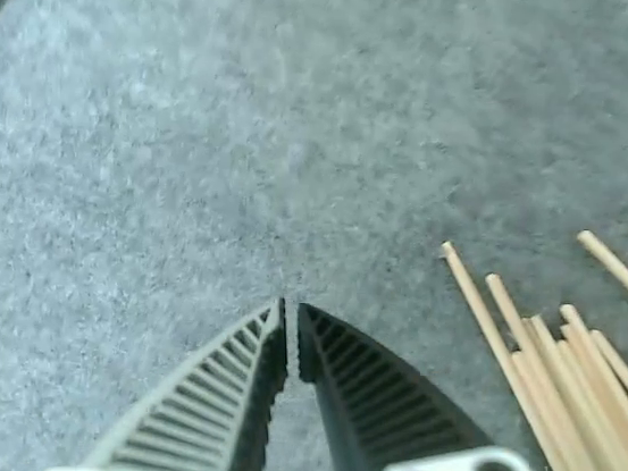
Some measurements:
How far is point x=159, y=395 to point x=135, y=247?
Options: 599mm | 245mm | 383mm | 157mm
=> 157mm
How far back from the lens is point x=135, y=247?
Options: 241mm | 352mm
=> 241mm
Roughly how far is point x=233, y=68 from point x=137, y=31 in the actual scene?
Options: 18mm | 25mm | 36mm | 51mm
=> 51mm
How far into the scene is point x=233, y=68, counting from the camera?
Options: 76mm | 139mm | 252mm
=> 252mm
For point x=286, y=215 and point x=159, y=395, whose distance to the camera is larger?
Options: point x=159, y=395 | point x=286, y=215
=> point x=286, y=215
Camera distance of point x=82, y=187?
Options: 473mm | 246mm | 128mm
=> 246mm
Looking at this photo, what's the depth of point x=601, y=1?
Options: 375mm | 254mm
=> 254mm
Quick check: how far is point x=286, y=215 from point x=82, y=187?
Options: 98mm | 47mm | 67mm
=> 98mm
